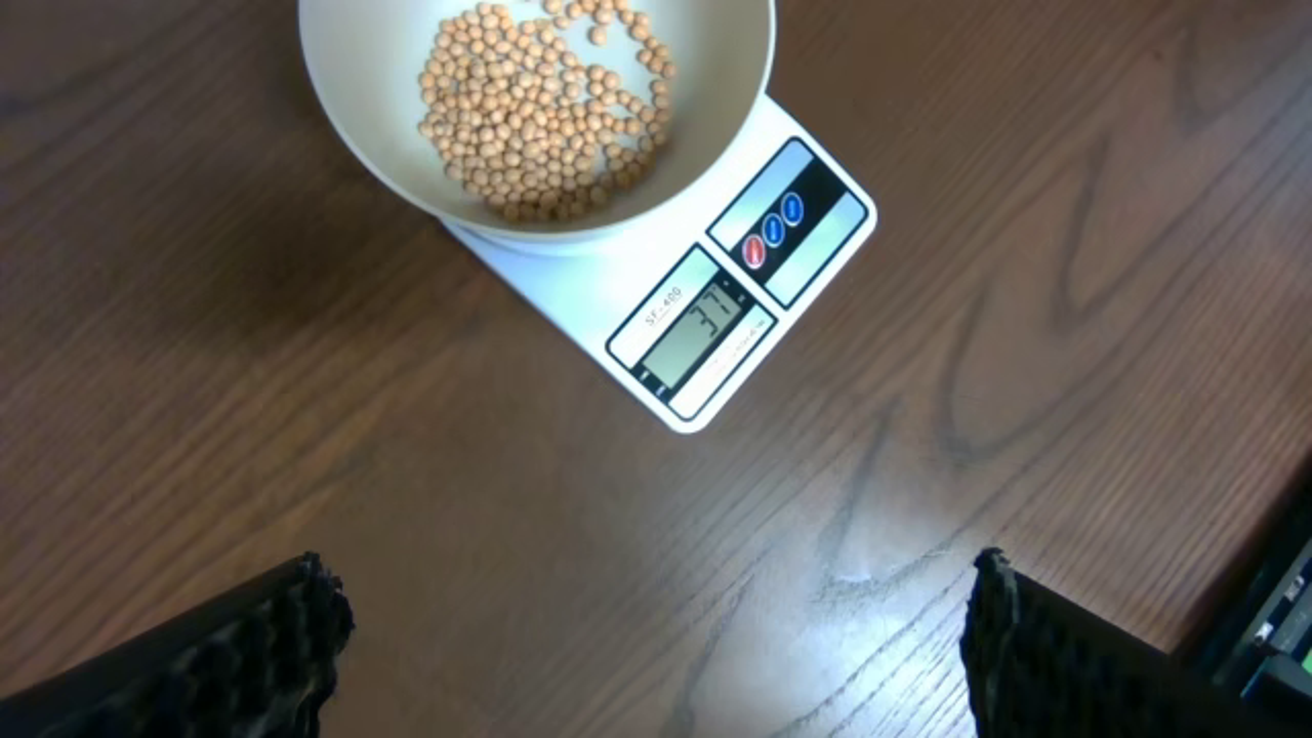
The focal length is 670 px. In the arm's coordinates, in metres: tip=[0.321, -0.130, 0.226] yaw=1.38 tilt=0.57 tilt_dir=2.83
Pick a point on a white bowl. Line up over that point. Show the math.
White bowl: pixel (365, 37)
Where the gripper would land: (619, 491)
Error right in the image ≈ -0.103 m
Error up in the image ≈ 0.176 m
Image right, in the arm's axes = (cos(yaw), sin(yaw)) = (cos(1.38), sin(1.38)) = (0.190, 0.982)
Image up, in the arm's axes = (-sin(yaw), cos(yaw)) = (-0.982, 0.190)
Move = error right · image right + error up · image up = -0.103 · (0.190, 0.982) + 0.176 · (-0.982, 0.190) = (-0.192, -0.068) m
New position = tip + move = (0.321, -0.130) + (-0.192, -0.068) = (0.129, -0.198) m
Length of the move = √((-0.192)² + (-0.068)²) = 0.204 m
Lined up already (within 0.02 m)? 0.204 ≥ 0.02, so no
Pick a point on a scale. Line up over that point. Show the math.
Scale: pixel (681, 304)
Where the gripper would land: (619, 491)
Error right in the image ≈ 0.027 m
Error up in the image ≈ 0.089 m
Image right, in the arm's axes = (cos(yaw), sin(yaw)) = (cos(1.38), sin(1.38)) = (0.190, 0.982)
Image up, in the arm's axes = (-sin(yaw), cos(yaw)) = (-0.982, 0.190)
Move = error right · image right + error up · image up = 0.027 · (0.190, 0.982) + 0.089 · (-0.982, 0.190) = (-0.082, 0.043) m
New position = tip + move = (0.321, -0.130) + (-0.082, 0.043) = (0.239, -0.087) m
Length of the move = √((-0.082)² + 0.043²) = 0.093 m
Lined up already (within 0.02 m)? 0.093 ≥ 0.02, so no
